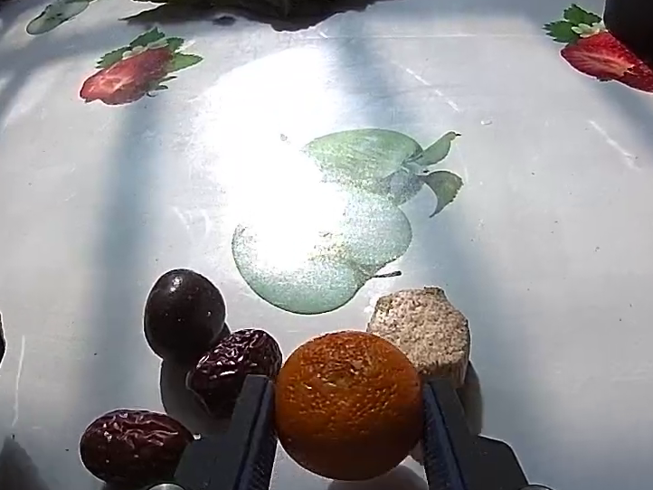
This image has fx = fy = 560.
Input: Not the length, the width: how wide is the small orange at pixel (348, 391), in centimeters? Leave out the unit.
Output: 2.9
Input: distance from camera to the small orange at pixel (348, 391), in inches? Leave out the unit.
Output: 4.1
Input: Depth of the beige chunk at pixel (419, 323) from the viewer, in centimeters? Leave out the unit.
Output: 14.1
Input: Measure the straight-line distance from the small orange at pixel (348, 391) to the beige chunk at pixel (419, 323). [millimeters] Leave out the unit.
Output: 42
